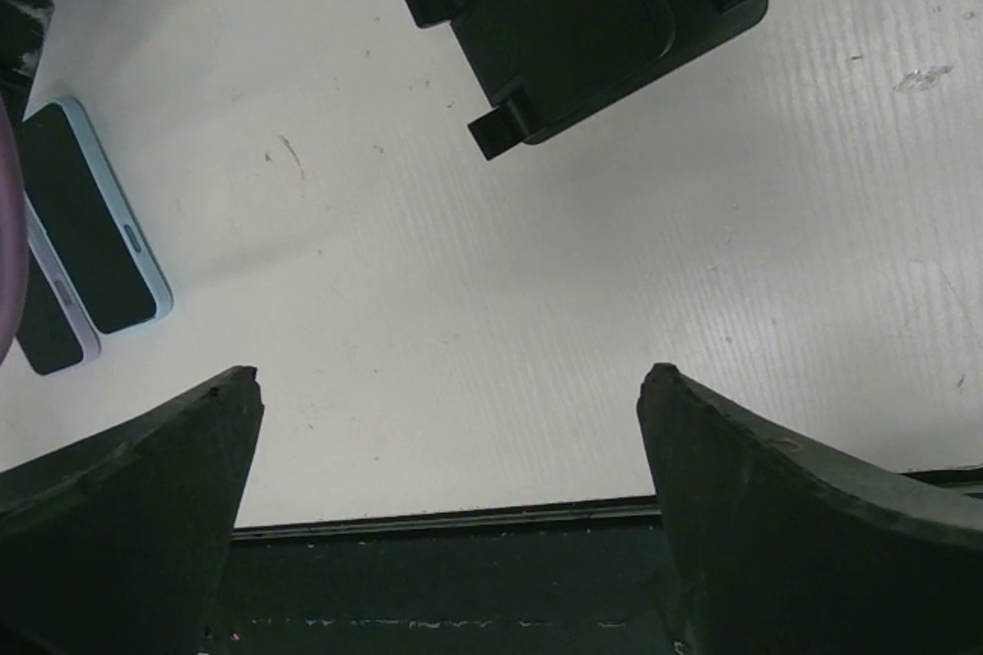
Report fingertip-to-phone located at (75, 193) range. 374 mm
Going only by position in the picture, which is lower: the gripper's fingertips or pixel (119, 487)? pixel (119, 487)
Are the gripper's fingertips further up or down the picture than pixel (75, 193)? down
